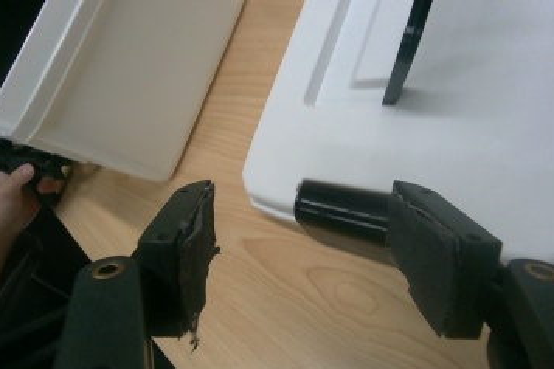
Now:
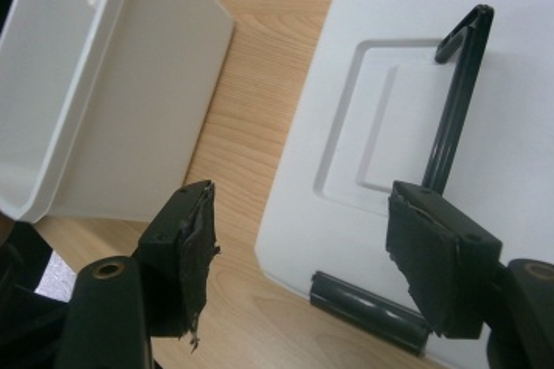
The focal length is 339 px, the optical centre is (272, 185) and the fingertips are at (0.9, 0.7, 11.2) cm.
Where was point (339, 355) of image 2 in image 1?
[331, 288]
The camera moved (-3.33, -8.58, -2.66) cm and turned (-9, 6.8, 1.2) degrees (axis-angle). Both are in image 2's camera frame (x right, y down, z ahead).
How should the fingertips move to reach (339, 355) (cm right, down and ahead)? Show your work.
Match in image 1: (331, 288)
Lens distortion: small
With the camera's turn undone = (331, 288) rotated by (9, -6.8, -1.2) degrees = (290, 230)
Parallax in y = 230 - 355 = -125 px
Pixels from centre = 230 - 185 = 45 px
Depth = (focal length × move down - pixels from centre × move ahead) / parallax = (339 × (-8.58) - 45 × (-2.66)) / (-125) = (-2908.62 - (-119.7)) / (-125) = -2788.92 / (-125) = 22.3 cm
Right of the camera = (x - centre x) × depth / focal length = (339 - 272) × 22.3 / 339 = 4.4 cm
Down from the camera = (y - centre y) × depth / focal length = (355 - 185) × 22.3 / 339 = 11.2 cm
Offset = (right, down, depth) - fingertips = (4.4, 11.2, 22.3) - (0.9, 0.7, 11.2) = (3.5, 10.5, 11.1) cm
Would the fingertips close on that exact spot? no
